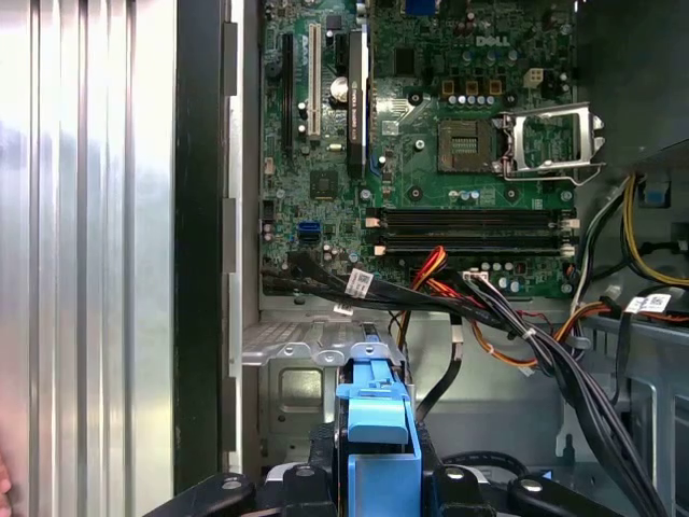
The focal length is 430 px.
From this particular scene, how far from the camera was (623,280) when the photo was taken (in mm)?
339

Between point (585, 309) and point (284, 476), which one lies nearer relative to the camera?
point (284, 476)

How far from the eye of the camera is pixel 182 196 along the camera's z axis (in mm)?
176

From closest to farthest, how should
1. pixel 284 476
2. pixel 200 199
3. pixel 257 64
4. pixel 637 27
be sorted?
pixel 284 476
pixel 200 199
pixel 637 27
pixel 257 64

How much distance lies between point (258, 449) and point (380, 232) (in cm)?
19.6

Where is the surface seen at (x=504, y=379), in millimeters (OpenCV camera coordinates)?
(133, 95, 348)

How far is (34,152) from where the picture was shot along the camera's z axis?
34.9 cm

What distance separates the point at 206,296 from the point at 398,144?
215 millimetres

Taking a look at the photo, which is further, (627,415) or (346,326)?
(627,415)

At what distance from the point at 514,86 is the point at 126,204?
325mm

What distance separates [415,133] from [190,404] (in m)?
0.255

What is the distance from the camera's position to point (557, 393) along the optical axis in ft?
1.143

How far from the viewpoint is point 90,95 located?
0.349m

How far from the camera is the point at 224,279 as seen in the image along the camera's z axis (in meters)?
0.180

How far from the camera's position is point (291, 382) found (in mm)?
346

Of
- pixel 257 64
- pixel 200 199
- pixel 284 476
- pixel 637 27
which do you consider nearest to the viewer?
pixel 284 476

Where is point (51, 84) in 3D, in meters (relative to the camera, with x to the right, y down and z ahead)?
(-0.241, -0.147, 0.349)

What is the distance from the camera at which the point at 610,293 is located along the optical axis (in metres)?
0.340

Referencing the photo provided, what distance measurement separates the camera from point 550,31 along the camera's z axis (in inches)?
13.14

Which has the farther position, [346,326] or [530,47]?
[530,47]

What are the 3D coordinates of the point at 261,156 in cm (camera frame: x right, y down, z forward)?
(-6.4, -8.3, 33.4)

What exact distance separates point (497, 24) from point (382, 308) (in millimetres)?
246

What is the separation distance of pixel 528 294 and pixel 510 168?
9.9cm
